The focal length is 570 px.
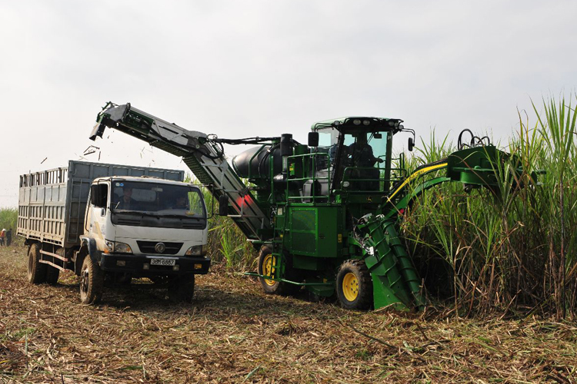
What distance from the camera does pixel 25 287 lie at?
36.3 feet

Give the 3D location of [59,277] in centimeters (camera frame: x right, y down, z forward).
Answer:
(-532, 200, 1317)

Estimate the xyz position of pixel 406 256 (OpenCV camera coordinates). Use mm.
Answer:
(1739, 957, 8336)

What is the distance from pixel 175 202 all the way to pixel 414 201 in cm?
386

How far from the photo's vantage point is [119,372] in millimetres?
5383

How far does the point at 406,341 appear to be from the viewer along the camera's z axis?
6246 millimetres

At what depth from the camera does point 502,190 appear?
686 centimetres

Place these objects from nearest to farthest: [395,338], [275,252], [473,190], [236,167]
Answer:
[395,338], [473,190], [275,252], [236,167]

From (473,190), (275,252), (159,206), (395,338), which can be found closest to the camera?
(395,338)

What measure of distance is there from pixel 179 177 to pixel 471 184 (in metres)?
6.27

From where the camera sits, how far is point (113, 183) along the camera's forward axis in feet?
30.1

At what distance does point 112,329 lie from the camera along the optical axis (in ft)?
23.6

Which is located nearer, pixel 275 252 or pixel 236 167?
pixel 275 252

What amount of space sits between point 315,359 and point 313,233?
4.18 m

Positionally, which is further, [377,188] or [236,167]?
[236,167]

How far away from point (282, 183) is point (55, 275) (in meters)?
5.02

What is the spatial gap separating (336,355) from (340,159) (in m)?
4.60

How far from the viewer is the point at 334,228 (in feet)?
31.7

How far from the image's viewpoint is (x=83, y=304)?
9.19 meters

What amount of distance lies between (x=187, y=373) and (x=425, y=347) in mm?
2479

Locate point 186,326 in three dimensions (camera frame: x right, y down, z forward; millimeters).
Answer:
(-1361, 1802, 7559)

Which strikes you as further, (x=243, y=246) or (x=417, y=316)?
(x=243, y=246)

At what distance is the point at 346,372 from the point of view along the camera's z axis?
17.5ft
